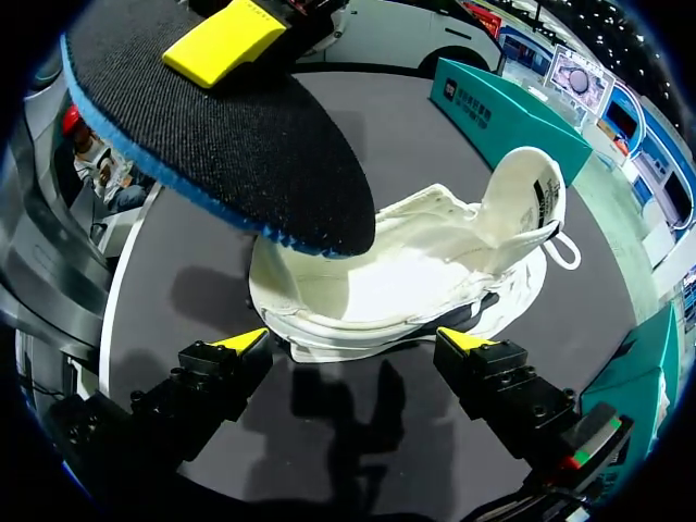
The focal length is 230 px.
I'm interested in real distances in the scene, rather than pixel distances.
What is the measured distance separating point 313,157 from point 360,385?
181mm

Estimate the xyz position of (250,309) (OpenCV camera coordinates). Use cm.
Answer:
(-9.8, 5.7, 20.7)

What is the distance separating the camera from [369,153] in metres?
0.348

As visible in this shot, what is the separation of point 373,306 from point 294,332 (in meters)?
0.079

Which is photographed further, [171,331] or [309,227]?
[171,331]

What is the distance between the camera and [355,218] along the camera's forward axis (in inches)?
3.44

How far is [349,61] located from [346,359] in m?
2.593

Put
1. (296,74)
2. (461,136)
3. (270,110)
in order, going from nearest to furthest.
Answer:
(270,110) < (461,136) < (296,74)

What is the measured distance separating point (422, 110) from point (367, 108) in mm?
145

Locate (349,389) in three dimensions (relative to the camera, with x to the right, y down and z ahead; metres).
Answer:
(-0.001, 0.120, 0.173)

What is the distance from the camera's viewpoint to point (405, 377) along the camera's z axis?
0.588 ft

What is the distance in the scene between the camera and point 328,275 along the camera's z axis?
7.29 inches

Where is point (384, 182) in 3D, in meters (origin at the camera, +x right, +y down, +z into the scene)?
(0.048, -0.097, 0.311)

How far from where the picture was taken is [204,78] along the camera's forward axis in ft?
0.132

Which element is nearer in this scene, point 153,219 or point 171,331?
point 171,331

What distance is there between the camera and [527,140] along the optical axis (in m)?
0.257

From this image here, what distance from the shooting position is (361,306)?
0.598 feet

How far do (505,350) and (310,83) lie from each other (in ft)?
2.542

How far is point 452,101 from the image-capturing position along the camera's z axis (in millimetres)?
430

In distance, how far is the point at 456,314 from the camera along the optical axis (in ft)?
0.448

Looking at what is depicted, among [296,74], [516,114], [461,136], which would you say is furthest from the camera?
[296,74]

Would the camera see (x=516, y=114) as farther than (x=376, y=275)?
Yes

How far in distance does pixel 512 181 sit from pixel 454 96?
47.9 cm
